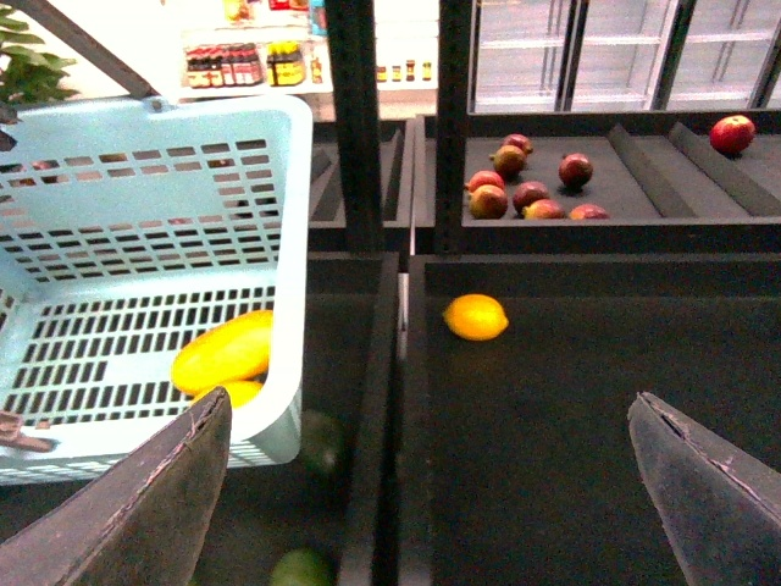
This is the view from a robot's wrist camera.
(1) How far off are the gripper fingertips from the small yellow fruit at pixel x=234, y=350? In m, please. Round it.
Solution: about 0.35 m
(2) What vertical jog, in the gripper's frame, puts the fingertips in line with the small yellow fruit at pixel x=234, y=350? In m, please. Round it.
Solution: 0.18 m down
